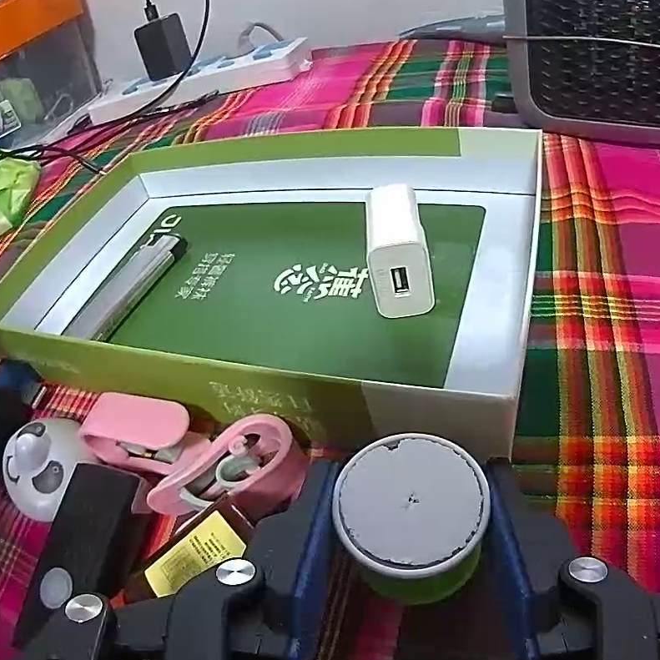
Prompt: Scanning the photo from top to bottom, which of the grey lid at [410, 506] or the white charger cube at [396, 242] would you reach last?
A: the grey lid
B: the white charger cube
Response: A

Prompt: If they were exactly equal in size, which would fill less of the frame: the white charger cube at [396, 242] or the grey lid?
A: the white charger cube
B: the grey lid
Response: A

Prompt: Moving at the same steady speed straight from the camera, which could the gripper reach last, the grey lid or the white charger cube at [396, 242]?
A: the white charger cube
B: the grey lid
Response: A

